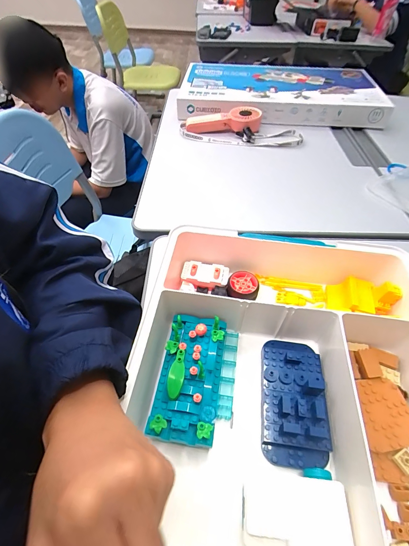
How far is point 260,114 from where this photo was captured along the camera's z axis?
0.678 metres

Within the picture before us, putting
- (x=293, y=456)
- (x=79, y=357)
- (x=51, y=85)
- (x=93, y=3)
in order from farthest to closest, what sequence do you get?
(x=93, y=3) > (x=51, y=85) > (x=293, y=456) > (x=79, y=357)

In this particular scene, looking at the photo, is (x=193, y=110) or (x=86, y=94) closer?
(x=193, y=110)

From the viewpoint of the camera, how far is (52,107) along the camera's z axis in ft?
3.435

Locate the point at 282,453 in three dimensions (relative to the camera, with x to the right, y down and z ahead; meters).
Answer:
(0.074, 0.170, 0.265)

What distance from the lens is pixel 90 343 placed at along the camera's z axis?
0.723ft

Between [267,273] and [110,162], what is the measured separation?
95.0 cm

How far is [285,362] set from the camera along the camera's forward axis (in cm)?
31.0

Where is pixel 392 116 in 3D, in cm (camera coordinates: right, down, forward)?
(46.3, -38.4, 69.4)

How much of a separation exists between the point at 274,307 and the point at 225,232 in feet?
0.400

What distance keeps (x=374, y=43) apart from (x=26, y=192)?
1.793 metres

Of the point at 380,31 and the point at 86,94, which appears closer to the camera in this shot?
the point at 86,94

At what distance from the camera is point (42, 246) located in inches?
10.94

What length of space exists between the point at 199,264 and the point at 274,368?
167 mm

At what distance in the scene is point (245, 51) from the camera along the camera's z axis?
4.401 ft

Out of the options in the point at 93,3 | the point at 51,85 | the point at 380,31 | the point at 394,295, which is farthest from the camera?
the point at 93,3

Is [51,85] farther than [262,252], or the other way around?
[51,85]

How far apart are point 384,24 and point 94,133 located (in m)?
1.378

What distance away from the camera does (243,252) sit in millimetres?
382

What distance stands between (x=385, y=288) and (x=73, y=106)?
1228 millimetres

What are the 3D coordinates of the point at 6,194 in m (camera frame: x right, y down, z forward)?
(-0.181, -0.071, 0.258)

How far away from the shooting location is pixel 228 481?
25.6 centimetres

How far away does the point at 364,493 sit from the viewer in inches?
9.01
